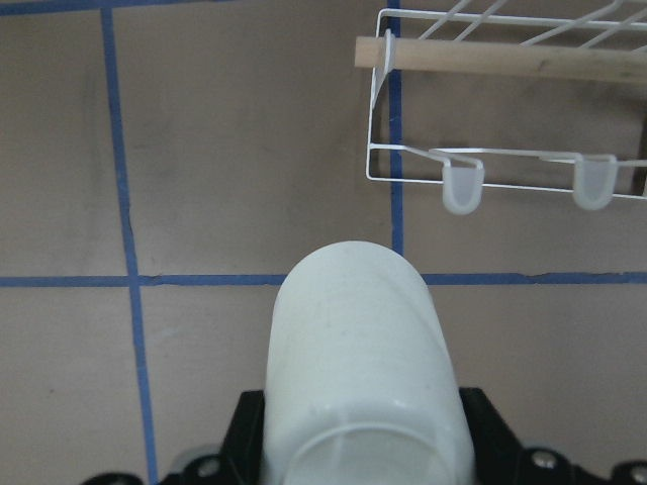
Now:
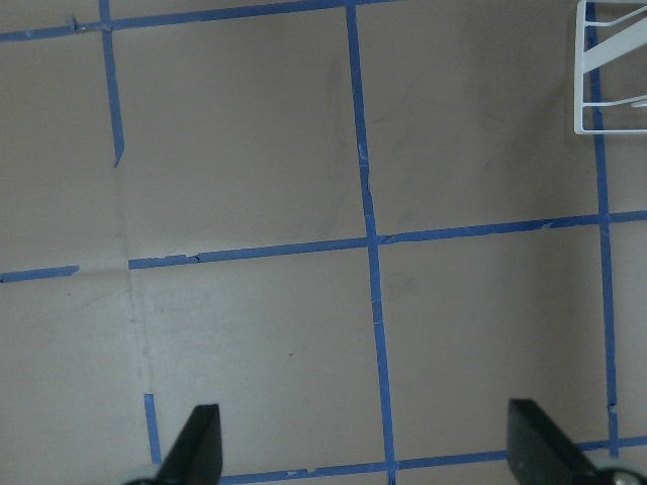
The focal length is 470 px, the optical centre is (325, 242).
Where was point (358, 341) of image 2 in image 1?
[120, 384]
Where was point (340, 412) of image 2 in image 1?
[103, 453]
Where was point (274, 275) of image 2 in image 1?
[31, 307]
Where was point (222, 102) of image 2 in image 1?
out of view
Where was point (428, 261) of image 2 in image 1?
[194, 307]
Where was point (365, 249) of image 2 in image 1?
[126, 289]
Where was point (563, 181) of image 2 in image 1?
[350, 232]
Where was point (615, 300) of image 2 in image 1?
hidden
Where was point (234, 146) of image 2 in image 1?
out of view
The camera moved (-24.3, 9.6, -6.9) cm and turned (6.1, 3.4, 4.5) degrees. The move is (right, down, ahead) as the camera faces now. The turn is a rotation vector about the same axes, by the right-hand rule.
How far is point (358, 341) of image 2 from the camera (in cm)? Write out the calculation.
Same point in image 1: (120, 384)
Lens distortion: small
Corrected for the turn = (120, 384) rotated by (-6.1, -3.4, -4.5) degrees = (91, 464)
Shift in x = 91 - 358 = -267 px
Pixels from centre = 91 - 325 = -234 px
Depth = (focal length * move right - pixels from centre * move ahead) / shift = (470 * (-24.3) - (-234) * (-6.9)) / (-267) = (-11421 - 1614.6) / (-267) = -13035.6 / (-267) = 48.8 cm
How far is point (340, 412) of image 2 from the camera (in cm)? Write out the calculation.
Same point in image 1: (103, 453)
Lens distortion: small
Corrected for the turn = (103, 453) rotated by (-6.1, -3.4, -4.5) degrees = (74, 544)
Shift in x = 74 - 340 = -266 px
Pixels from centre = 74 - 325 = -251 px
Depth = (focal length * move right - pixels from centre * move ahead) / shift = (470 * (-24.3) - (-251) * (-6.9)) / (-266) = (-11421 - 1731.9) / (-266) = -13152.9 / (-266) = 49.4 cm
